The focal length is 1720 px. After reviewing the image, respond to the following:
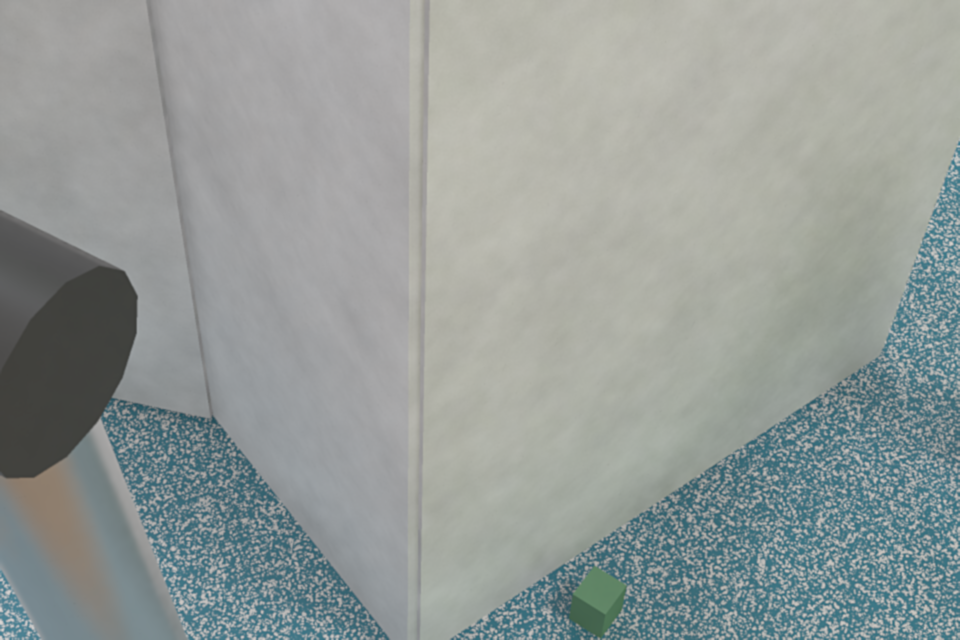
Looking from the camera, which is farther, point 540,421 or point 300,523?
point 300,523

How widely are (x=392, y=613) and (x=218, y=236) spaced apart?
27.4 centimetres

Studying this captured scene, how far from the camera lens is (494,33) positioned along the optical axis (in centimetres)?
73.6

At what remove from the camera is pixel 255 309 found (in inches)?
41.59

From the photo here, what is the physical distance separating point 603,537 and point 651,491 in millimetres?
47

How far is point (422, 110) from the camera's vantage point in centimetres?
74.7

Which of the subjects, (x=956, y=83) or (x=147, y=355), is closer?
(x=956, y=83)

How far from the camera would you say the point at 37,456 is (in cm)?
57.6

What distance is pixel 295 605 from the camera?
1169mm

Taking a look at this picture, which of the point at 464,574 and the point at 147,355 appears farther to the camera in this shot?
the point at 147,355

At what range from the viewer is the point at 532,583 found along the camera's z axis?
3.885 feet

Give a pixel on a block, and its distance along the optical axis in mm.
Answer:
(597,602), 1140 mm

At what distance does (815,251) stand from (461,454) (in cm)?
28.6

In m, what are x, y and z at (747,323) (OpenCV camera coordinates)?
(0.174, 0.002, 1.117)

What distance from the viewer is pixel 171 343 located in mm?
1194

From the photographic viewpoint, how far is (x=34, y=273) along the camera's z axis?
54.6 centimetres

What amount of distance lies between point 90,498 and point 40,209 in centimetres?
49.6

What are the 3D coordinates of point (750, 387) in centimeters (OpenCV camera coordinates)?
(18.8, 4.7, 119.5)
